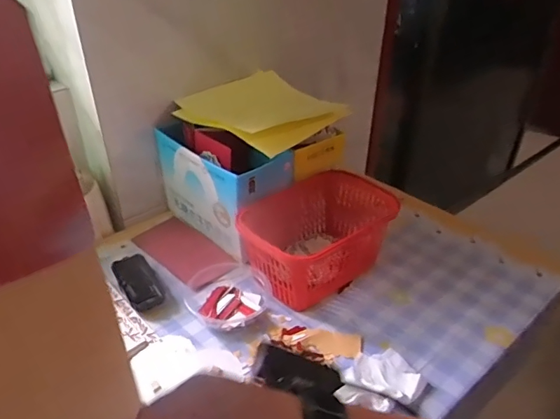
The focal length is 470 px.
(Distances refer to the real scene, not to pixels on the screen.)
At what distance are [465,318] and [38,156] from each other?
0.558 meters

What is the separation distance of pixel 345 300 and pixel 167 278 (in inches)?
10.54

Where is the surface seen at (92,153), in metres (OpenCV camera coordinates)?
(-0.324, -0.096, 0.814)

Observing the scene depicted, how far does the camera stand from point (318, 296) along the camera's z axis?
0.668 metres

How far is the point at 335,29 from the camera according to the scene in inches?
68.97

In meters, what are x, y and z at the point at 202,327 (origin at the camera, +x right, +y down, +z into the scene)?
(-0.104, 0.159, 0.622)

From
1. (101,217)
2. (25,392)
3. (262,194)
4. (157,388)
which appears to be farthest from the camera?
(101,217)

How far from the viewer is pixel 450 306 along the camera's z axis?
668 mm

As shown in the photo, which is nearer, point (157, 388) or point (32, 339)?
point (32, 339)

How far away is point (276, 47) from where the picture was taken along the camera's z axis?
1978 mm

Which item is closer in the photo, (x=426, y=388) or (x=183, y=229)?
(x=426, y=388)

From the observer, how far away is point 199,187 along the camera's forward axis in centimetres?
73.8

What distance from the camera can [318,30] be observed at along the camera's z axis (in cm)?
181.4

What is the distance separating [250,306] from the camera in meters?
0.637

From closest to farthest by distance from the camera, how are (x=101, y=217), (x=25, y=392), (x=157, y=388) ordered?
(x=25, y=392) → (x=157, y=388) → (x=101, y=217)

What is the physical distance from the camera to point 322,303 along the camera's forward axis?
670 millimetres

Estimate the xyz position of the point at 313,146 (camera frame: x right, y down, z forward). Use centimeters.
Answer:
(5.2, -9.7, 73.9)

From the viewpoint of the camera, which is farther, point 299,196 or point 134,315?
point 299,196

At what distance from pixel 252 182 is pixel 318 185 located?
12.8 cm

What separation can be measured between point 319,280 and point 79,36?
18.58 inches

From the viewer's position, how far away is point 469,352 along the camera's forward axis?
1.959 ft

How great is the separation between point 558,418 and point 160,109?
163.7cm

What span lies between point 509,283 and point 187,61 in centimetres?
61.1
